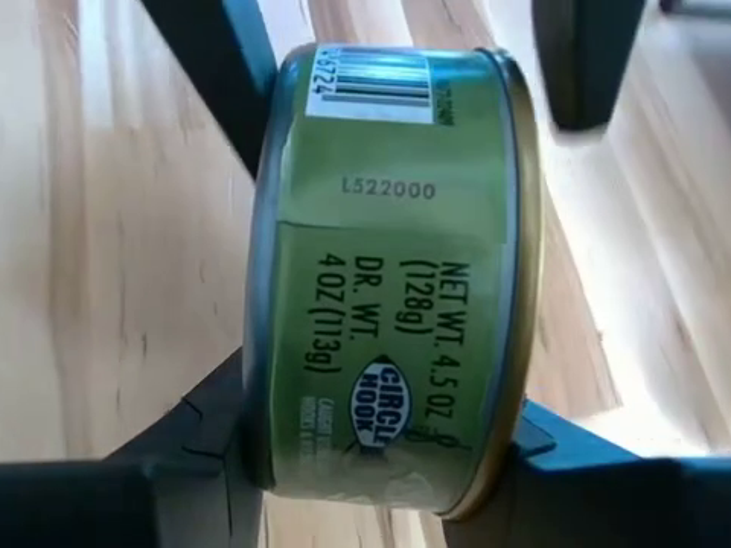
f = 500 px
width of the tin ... 0.035m
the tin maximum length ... 0.067m
